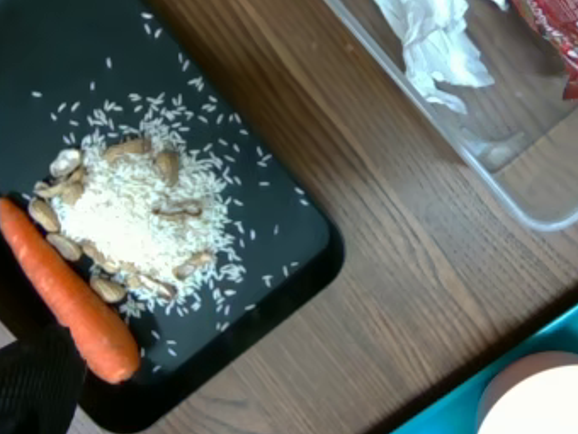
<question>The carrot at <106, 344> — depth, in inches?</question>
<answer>12.8</answer>
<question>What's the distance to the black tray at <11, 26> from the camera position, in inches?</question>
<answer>13.0</answer>
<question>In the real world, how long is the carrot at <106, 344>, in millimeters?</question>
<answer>130</answer>
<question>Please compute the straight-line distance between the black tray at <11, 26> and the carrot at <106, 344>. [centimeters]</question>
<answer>19.9</answer>
